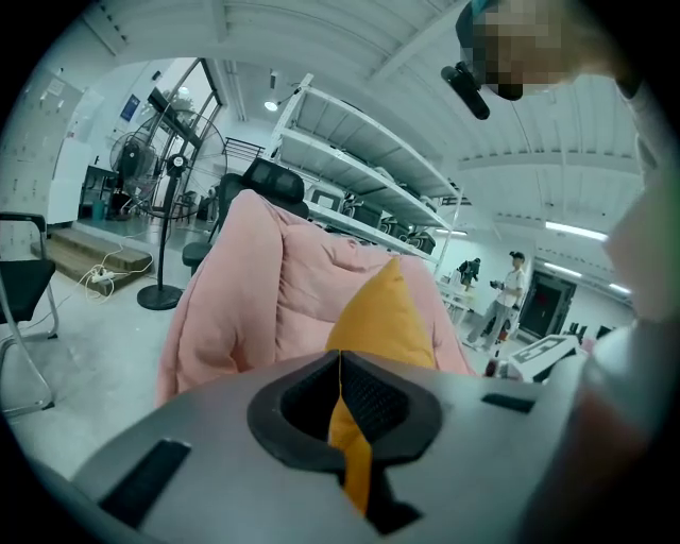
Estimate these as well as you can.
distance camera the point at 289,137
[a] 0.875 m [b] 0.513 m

[a]

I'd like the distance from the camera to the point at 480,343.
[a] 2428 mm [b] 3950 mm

[a]

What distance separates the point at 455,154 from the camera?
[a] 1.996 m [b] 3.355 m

[a]

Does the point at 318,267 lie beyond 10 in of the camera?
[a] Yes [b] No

[a]

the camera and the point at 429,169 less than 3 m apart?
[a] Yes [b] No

[a]

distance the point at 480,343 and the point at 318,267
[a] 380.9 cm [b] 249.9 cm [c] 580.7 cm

[a]

